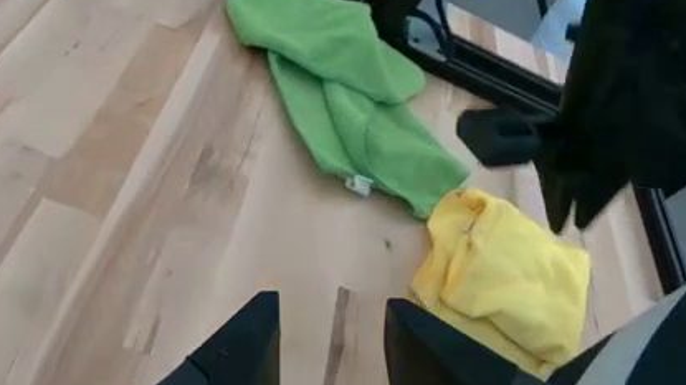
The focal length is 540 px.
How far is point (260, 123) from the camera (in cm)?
47.7
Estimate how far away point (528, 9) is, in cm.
291.8
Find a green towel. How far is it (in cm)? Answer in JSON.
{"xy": [349, 81], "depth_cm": 51.4}
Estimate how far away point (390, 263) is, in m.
0.442
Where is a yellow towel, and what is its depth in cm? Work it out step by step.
Position in the image: (503, 278)
Edges: (431, 233), (582, 327)
Span in pixels = √((582 - 431)² + (327 - 233)²) = 178 px
Physical span ≈ 14.8 cm
Depth = focal length × physical span / span in pixels = 540 × 14.8 / 178 = 44.9 cm
